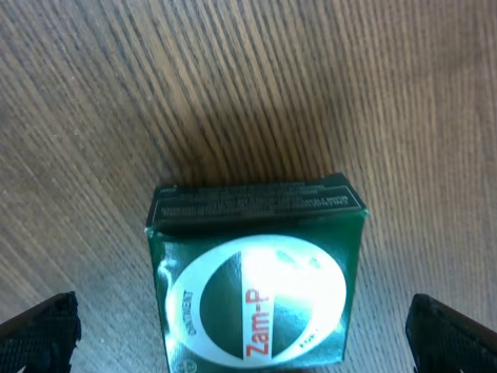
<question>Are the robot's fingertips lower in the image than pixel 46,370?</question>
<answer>no</answer>
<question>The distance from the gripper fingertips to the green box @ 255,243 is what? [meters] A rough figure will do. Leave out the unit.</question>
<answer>0.02</answer>
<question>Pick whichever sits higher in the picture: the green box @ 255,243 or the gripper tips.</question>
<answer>the green box @ 255,243</answer>
